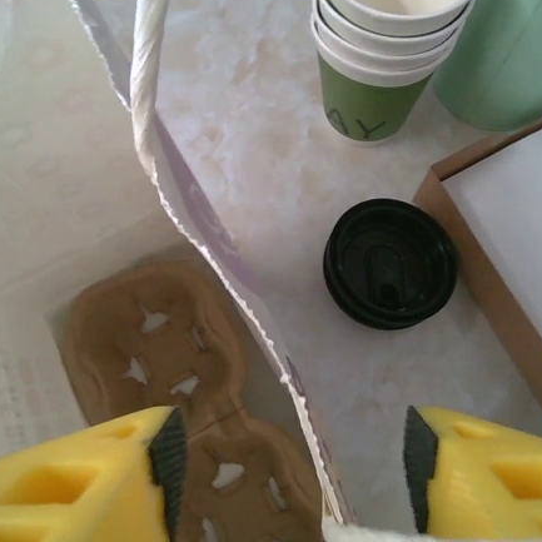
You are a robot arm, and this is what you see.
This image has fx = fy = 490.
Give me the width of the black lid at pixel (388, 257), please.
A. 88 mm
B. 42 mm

A.

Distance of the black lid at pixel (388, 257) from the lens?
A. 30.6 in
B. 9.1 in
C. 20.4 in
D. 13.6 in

D.

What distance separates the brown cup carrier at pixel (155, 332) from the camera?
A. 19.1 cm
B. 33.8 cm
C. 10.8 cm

B.

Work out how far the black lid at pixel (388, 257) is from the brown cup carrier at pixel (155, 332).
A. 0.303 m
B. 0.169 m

B.

